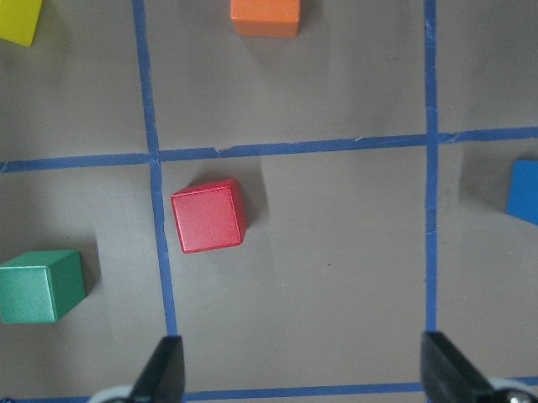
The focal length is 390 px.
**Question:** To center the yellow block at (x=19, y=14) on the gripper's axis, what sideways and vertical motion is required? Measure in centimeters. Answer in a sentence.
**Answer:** In the gripper's frame, pointing the fingers straight at the yellow block at (x=19, y=14) calls for a shift of 21.0 centimeters left and 18.8 centimeters up.

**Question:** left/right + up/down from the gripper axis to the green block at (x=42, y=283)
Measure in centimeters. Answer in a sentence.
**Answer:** Aligning the claw with the green block at (x=42, y=283) in the end effector's frame takes 19.8 centimeters left and 2.6 centimeters down.

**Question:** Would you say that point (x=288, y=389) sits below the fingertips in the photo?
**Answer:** Yes.

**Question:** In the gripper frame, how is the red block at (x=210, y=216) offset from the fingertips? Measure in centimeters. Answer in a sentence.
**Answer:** Using the gripper's own axes, the move from the fingertips to the red block at (x=210, y=216) is 5.9 centimeters left, 3.0 centimeters up and 14.9 centimeters forward.

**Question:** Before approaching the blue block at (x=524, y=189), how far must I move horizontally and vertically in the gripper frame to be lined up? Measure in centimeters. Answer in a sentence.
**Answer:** To center the blue block at (x=524, y=189) on the tool axis, the gripper moves 19.9 centimeters right and 4.9 centimeters up.

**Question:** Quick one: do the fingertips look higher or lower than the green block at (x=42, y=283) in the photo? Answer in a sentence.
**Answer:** In the photo, the fingertips appear lower than the green block at (x=42, y=283).

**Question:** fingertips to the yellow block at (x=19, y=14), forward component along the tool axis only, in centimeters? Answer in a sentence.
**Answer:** In the pointing direction, the distance still to close between the jaws and the yellow block at (x=19, y=14) is 16.6 centimeters.

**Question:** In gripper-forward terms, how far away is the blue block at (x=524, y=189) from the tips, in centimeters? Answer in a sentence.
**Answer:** Measured along the approach axis, the fingertips are short of the blue block at (x=524, y=189) by 17.2 centimeters.

